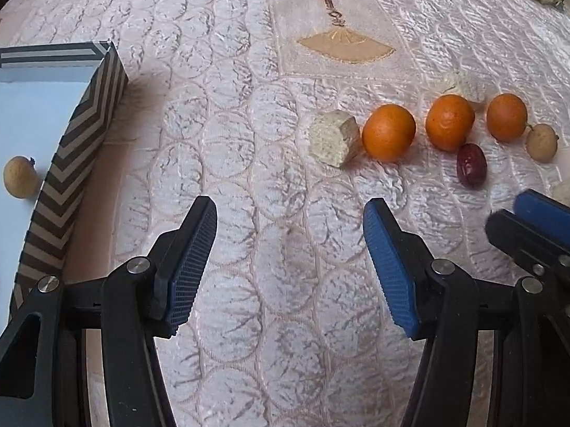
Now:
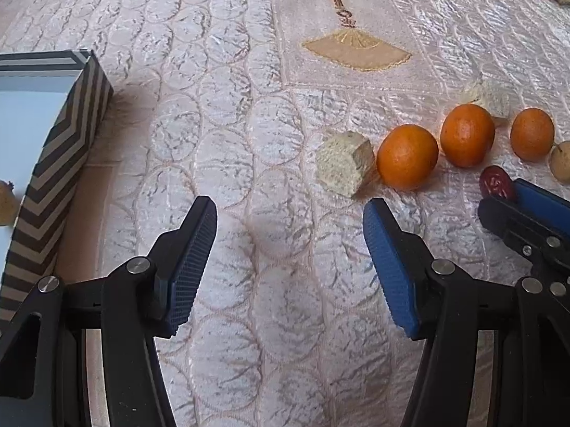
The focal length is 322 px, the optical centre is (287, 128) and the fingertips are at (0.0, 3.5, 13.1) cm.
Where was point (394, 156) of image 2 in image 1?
[377, 133]
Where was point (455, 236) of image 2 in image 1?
[434, 204]
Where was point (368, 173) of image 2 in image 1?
[354, 145]
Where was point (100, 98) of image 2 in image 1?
[117, 85]
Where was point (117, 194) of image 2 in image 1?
[133, 167]
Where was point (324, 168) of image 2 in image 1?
[316, 142]
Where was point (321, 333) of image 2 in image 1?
[315, 285]
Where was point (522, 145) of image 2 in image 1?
[497, 126]
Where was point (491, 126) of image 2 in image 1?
[472, 114]
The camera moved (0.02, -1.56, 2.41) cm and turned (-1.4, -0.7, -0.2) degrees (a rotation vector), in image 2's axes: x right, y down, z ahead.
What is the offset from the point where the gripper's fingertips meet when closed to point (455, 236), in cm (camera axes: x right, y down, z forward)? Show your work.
In image 1: (434, 204)
Lens distortion: too large to triangulate
Estimated depth ≈ 13.8 cm
Right of the camera ≈ 8.3 cm
Down from the camera ≈ 5.4 cm
From the fingertips = (right, down, depth) - fingertips = (8.3, 5.4, 13.8) - (0.0, 3.5, 13.1) = (8.3, 1.9, 0.7) cm
Would closing now pinch that exact spot? no
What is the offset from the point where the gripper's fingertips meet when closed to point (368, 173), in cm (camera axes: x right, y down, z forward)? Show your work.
In image 1: (354, 145)
Lens distortion: small
With the camera's turn undone = (354, 145) rotated by (1.4, 0.7, 0.2) degrees = (358, 137)
Disparity in y = 137 - 173 = -36 px
Pixels from centre = 137 - 128 = 9 px
Depth = (focal length * move down - pixels from centre * move ahead) / disparity = (322 * (-1.56) - 9 * 2.41) / (-36) = (-502.32 - 21.69) / (-36) = -524.01 / (-36) = 14.6 cm
Right of the camera = (x - centre x) * depth / focal length = (368 - 287) * 14.6 / 322 = 3.7 cm
Down from the camera = (y - centre y) * depth / focal length = (173 - 128) * 14.6 / 322 = 2.0 cm
From the fingertips = (right, down, depth) - fingertips = (3.7, 2.0, 14.6) - (0.0, 3.5, 13.1) = (3.7, -1.5, 1.5) cm
Would closing now pinch that exact spot? no
